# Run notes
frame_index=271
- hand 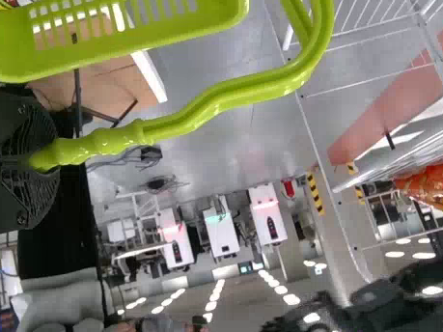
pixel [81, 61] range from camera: 37cm.
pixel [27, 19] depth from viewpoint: 37cm.
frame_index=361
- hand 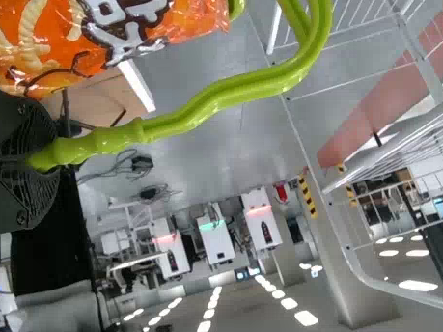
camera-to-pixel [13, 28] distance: 20cm.
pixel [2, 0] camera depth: 19cm.
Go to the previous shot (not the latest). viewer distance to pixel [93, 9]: 37cm.
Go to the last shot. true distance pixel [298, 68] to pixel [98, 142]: 10cm.
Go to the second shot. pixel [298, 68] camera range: 17cm.
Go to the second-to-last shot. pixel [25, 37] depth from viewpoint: 37cm.
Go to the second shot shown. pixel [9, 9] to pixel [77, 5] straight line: 4cm.
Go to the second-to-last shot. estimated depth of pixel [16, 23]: 36cm.
